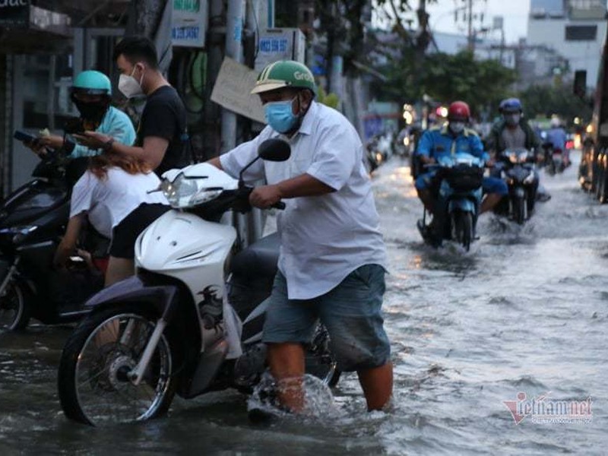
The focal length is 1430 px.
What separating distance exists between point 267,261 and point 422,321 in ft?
11.5

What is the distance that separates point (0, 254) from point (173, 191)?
107 inches

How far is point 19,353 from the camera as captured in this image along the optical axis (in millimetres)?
7740

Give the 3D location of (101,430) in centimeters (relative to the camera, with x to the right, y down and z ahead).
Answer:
(-81, 81, 570)

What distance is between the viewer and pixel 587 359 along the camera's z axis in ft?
26.3

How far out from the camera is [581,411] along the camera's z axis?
21.7 feet

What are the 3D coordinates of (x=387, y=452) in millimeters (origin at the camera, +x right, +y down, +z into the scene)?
(327, 883, 5624)

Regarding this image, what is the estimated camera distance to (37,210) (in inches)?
315

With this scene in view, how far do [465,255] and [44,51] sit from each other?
5.30 metres

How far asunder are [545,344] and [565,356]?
1.39ft

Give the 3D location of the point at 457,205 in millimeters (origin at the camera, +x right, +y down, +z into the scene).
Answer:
(1502, -220, 14034)

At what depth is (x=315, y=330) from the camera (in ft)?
21.0

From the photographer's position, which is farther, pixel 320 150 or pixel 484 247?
pixel 484 247

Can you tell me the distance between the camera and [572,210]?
21330 millimetres

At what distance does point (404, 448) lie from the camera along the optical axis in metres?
5.74

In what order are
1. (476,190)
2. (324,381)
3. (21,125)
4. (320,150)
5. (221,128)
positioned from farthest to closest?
1. (21,125)
2. (476,190)
3. (221,128)
4. (324,381)
5. (320,150)

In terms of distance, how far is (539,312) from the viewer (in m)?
9.91

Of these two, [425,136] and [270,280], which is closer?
[270,280]

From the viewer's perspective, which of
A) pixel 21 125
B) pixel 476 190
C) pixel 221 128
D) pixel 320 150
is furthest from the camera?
pixel 21 125

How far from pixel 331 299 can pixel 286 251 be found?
0.89 feet

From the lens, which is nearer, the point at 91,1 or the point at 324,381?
the point at 324,381

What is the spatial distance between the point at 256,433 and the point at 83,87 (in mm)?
2395

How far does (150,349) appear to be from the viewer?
565 cm
